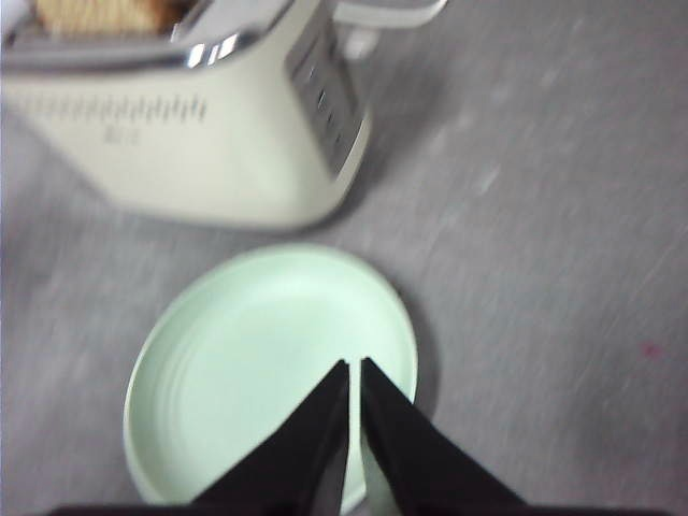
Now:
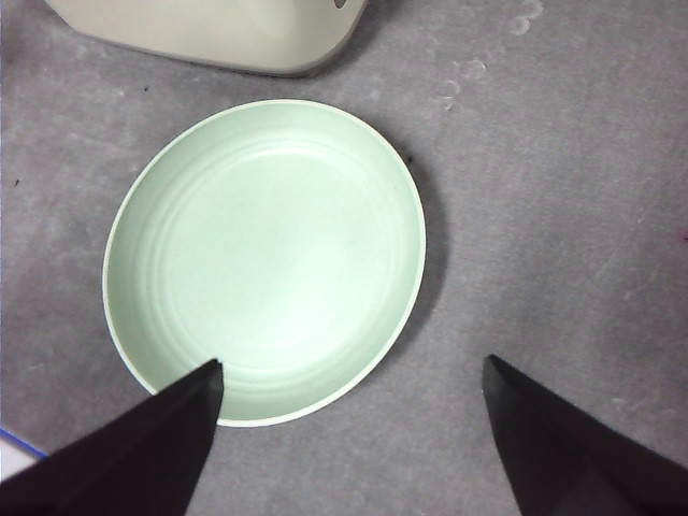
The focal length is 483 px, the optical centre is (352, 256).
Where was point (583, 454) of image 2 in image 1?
on the gripper
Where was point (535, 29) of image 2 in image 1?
[496, 186]
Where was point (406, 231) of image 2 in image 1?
[400, 354]
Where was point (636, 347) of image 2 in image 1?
[621, 454]
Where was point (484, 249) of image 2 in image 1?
[471, 368]
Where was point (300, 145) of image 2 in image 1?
[305, 285]
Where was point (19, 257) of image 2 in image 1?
[46, 396]
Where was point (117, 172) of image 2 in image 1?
[143, 315]
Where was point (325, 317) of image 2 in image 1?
hidden
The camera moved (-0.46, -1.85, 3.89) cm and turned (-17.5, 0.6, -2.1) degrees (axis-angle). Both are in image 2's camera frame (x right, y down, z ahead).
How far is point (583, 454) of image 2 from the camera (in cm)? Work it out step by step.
In image 1: it moves with the camera, so can't triangulate
Estimated depth ≈ 7.8 cm
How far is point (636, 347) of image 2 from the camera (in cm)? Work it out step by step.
In image 1: (621, 454)
Lens distortion: small
Without the rotation = (621, 454) rotated by (17.5, -0.6, 2.1) degrees = (591, 305)
Disparity in x = 591 - 636 = -45 px
Pixels from centre = 591 - 352 = 239 px
Depth = (focal length × move right - pixels from centre × move ahead) / disparity = (483 × (-0.46) - 239 × 3.89) / (-45) = (-222.18 - 929.71) / (-45) = -1151.89 / (-45) = 25.6 cm
